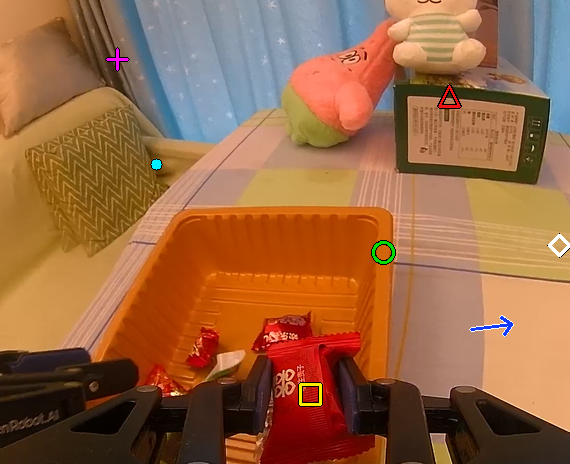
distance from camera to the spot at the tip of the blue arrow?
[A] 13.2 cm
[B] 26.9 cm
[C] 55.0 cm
[B]
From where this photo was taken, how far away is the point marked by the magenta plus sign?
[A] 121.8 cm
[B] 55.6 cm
[A]
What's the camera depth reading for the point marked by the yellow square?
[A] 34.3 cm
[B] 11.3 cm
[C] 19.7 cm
[B]
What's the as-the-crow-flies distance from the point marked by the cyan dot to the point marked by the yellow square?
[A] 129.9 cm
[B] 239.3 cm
[A]
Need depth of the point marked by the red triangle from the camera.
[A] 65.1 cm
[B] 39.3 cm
[B]
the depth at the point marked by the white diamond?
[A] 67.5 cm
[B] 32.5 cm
[B]
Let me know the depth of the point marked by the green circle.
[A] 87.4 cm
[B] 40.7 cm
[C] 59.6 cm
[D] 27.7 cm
[D]
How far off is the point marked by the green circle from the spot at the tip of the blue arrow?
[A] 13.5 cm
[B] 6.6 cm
[A]
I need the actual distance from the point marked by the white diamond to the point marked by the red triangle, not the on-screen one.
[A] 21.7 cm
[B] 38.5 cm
[A]
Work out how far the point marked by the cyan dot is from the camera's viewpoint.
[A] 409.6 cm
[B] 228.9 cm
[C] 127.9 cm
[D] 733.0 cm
[C]
